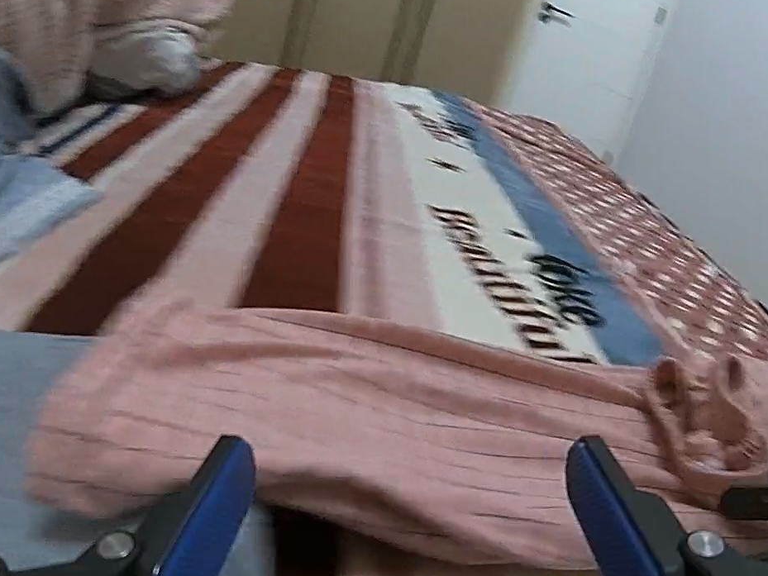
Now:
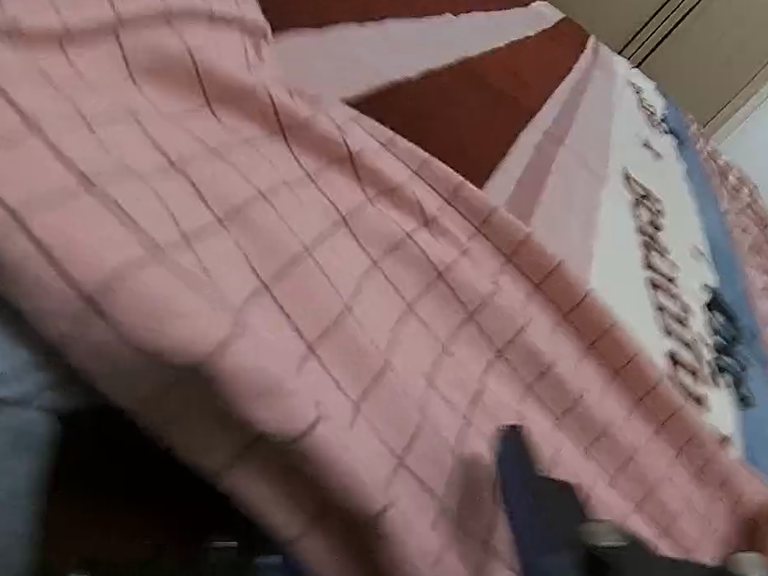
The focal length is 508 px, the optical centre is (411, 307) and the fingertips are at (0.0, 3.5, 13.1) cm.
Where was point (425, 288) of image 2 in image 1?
[351, 386]
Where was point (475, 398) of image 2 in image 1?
[407, 426]
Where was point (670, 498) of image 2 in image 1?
[549, 413]
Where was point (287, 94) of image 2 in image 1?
[226, 330]
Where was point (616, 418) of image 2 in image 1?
[491, 393]
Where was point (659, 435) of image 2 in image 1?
[526, 386]
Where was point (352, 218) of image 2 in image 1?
[298, 376]
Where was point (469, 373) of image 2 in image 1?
[396, 415]
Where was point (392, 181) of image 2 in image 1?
[305, 345]
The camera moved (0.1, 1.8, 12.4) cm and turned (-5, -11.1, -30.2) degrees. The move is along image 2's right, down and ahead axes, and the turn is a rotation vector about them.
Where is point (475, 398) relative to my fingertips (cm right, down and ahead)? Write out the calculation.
Same point in image 1: (407, 426)
Lens distortion: too large to triangulate
Estimated depth ≈ 13.8 cm
Right of the camera = (x - centre x) × depth / focal length = (475 - 411) × 13.8 / 508 = 1.7 cm
Down from the camera = (y - centre y) × depth / focal length = (398 - 307) × 13.8 / 508 = 2.5 cm
From the fingertips = (right, down, depth) - fingertips = (1.7, 2.5, 13.8) - (0.0, 3.5, 13.1) = (1.7, -1.0, 0.7) cm
Between the fingers? maybe
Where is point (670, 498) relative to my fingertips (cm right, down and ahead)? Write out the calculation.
Same point in image 1: (549, 413)
Lens distortion: too large to triangulate
Estimated depth ≈ 17.4 cm
Right of the camera ≈ 10.4 cm
Down from the camera ≈ 7.7 cm
From the fingertips = (right, down, depth) - fingertips = (10.4, 7.7, 17.4) - (0.0, 3.5, 13.1) = (10.4, 4.2, 4.3) cm
Between the fingers? no
